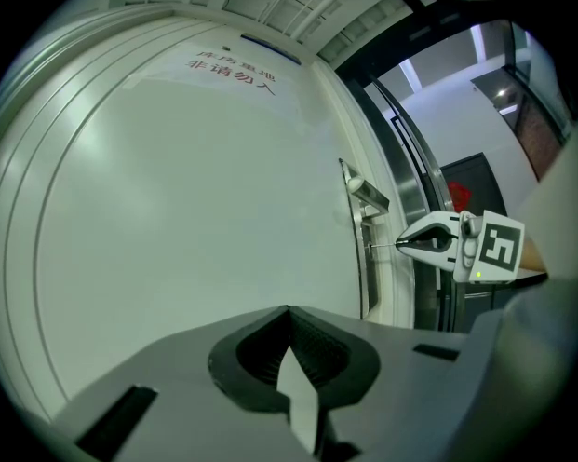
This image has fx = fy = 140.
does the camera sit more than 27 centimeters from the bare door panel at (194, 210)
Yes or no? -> no
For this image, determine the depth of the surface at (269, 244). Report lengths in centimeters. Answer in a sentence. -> Along the camera's viewing axis, the surface at (269, 244) is 15.2 centimeters out.
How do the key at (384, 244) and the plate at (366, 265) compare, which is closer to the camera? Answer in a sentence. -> Between the key at (384, 244) and the plate at (366, 265), the one closer to the camera is the plate.
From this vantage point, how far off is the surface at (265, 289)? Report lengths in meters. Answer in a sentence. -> The camera is separated from the surface at (265, 289) by 0.137 meters.
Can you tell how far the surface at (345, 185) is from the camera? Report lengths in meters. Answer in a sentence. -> From where the picture was taken, the surface at (345, 185) is about 0.277 meters away.
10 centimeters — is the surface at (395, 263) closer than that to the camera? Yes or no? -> no
